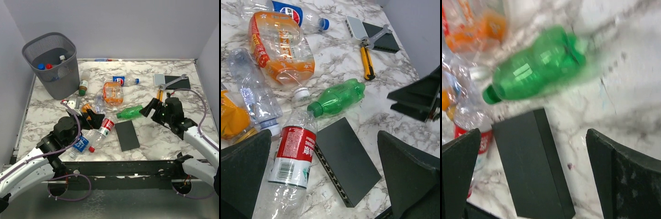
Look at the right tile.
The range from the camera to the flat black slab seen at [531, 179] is 27 centimetres.
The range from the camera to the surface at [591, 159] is 14 centimetres.
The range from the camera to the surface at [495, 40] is 27 centimetres.
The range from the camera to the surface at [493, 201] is 38 centimetres.
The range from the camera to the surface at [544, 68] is 20 centimetres.
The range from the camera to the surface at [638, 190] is 7 centimetres.
